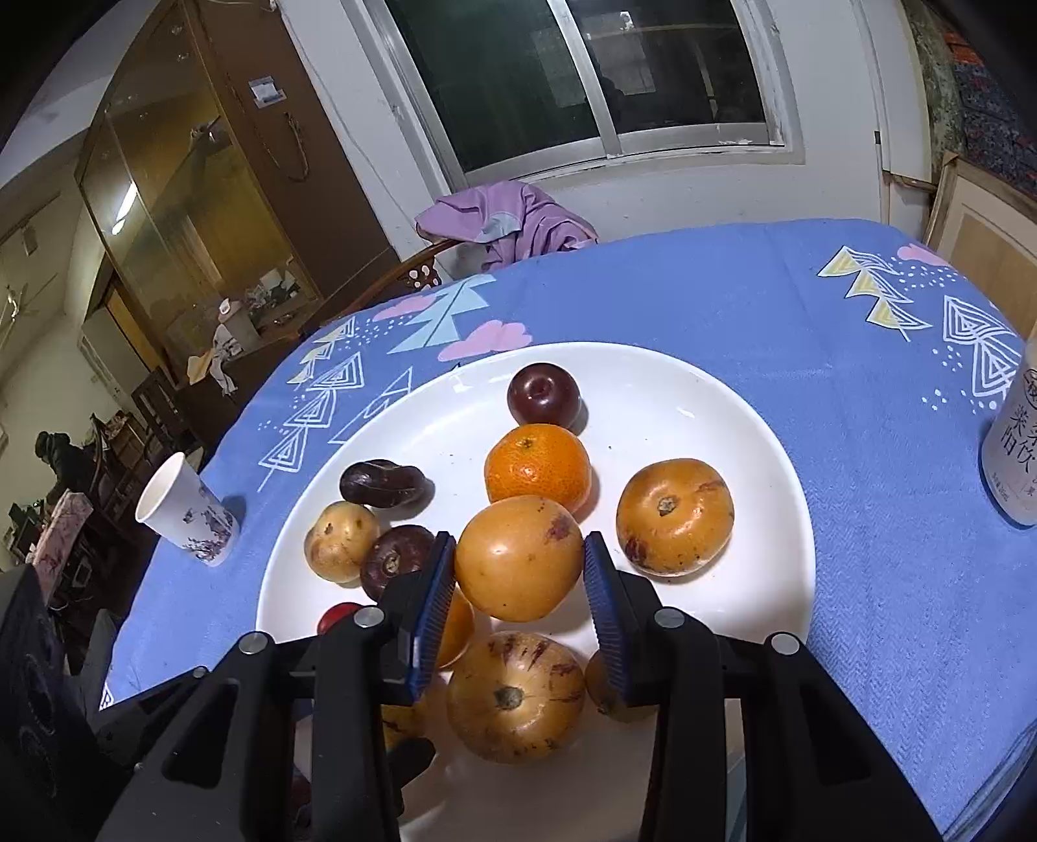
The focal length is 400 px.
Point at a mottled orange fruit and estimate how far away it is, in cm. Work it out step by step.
Pixel: (542, 460)
Endpoints: (486, 459), (590, 471)
Size in pixels = sqrt((590 - 486)^2 + (471 - 459)^2) = 105 px
Real size ≈ 4.5 cm
Distance from the camera = focal length * real size / size in pixels = 400 * 4.5 / 105 = 17.1 cm
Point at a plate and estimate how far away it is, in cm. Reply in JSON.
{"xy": [653, 407], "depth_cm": 19.5}
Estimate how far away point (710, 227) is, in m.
0.348
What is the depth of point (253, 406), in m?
0.450
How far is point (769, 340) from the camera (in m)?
0.223
